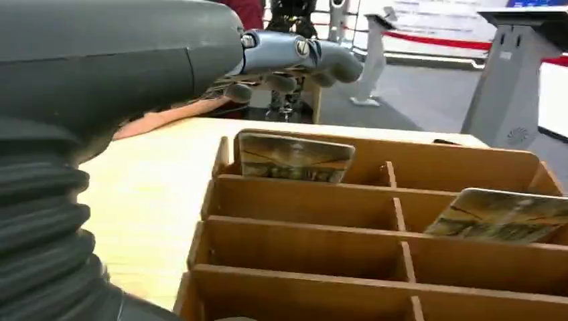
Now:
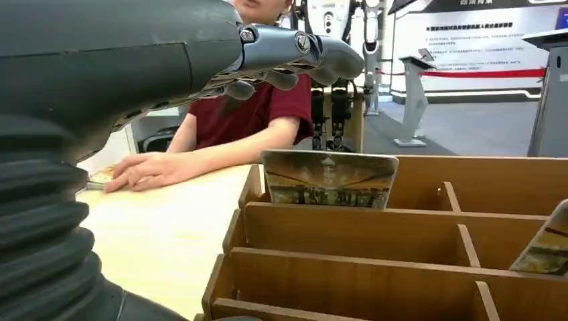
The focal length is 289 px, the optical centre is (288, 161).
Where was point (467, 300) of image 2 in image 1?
[392, 255]
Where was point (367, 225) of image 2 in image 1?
[323, 196]
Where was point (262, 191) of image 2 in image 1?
[231, 160]
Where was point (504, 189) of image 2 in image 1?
[432, 170]
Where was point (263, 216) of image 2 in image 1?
[235, 185]
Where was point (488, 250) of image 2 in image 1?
[412, 217]
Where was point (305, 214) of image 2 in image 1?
[272, 187]
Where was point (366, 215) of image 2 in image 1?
[324, 188]
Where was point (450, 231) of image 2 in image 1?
[387, 202]
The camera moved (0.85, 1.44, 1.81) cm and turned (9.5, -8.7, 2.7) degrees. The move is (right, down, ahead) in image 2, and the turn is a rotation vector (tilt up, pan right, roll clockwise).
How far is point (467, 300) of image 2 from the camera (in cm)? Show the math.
Match in image 1: (392, 255)
Lens distortion: small
Without the rotation = (392, 255) rotated by (-9.5, 8.7, -2.7) degrees = (462, 314)
Disparity in y = 314 - 300 = 14 px
Pixels from centre = 314 - 161 = 153 px
Depth = (focal length · move down - pixels from centre · move ahead) / disparity = (289 · 1.44 - 153 · 1.81) / 14 = (416.16 - 276.93) / 14 = 139.23 / 14 = 9.9 cm
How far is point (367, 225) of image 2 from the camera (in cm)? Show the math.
Match in image 1: (323, 196)
Lens distortion: small
Without the rotation = (323, 196) rotated by (-9.5, 8.7, -2.7) degrees = (374, 245)
Disparity in y = 245 - 225 = 20 px
Pixels from centre = 245 - 161 = 84 px
Depth = (focal length · move down - pixels from centre · move ahead) / disparity = (289 · 1.44 - 84 · 1.81) / 20 = (416.16 - 152.04) / 20 = 264.12 / 20 = 13.2 cm
